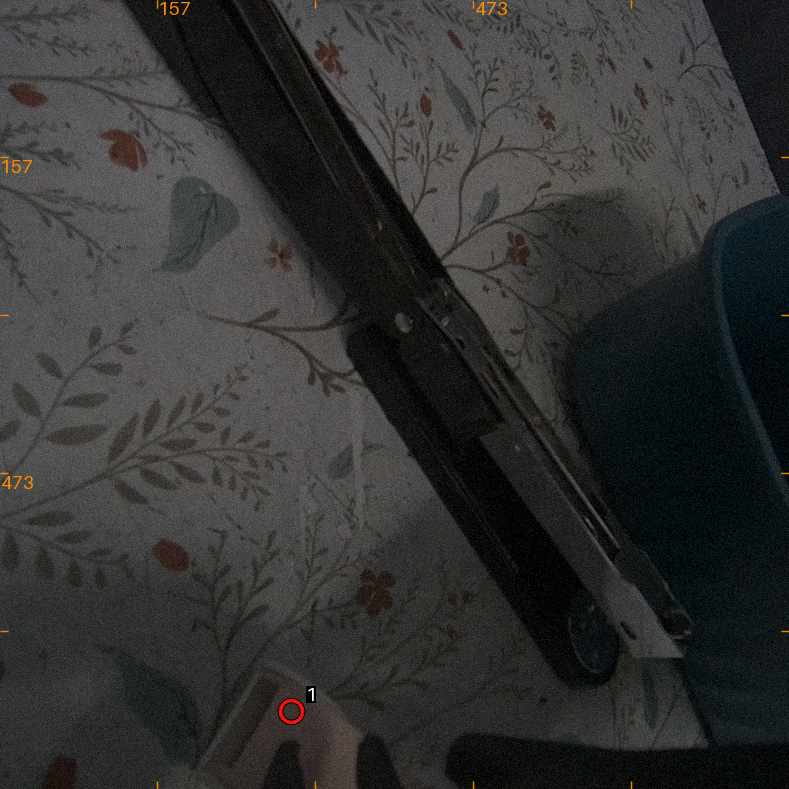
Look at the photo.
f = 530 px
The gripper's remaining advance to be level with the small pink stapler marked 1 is 1.7 centimetres.
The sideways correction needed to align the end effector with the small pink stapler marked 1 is 0.7 centimetres to the left.
